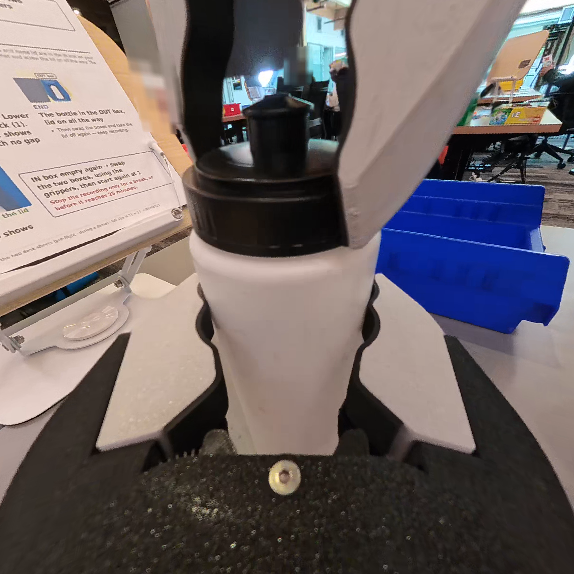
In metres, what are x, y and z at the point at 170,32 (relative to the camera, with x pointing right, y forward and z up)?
(-0.033, 0.078, 0.073)

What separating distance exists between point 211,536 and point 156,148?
1.149 ft

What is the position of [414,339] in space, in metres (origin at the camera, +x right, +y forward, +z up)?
(0.042, 0.084, -0.017)

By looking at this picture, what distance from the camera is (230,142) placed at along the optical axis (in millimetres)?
4372

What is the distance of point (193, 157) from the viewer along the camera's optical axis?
102mm

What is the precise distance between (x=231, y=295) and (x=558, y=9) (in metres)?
6.221

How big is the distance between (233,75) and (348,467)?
0.129 metres

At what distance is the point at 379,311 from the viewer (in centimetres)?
9.6

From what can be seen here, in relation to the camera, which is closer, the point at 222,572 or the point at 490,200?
the point at 222,572

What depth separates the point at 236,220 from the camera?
71 millimetres

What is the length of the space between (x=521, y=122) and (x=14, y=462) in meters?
1.866

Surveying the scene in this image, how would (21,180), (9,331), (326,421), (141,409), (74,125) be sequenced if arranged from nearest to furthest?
1. (141,409)
2. (326,421)
3. (21,180)
4. (74,125)
5. (9,331)

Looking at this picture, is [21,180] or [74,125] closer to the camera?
[21,180]

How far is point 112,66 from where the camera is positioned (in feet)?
0.973

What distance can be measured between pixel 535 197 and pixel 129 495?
0.500m

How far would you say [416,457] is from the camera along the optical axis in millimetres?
57

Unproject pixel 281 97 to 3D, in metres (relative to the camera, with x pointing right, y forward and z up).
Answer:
(-0.002, 0.080, 0.056)

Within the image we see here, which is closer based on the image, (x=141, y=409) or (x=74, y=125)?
(x=141, y=409)

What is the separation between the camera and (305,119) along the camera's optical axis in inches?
3.05

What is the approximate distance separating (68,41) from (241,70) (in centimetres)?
30.6

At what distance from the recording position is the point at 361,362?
0.076 metres

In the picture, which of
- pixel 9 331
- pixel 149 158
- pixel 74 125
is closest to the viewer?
pixel 74 125

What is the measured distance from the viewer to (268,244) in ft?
0.238
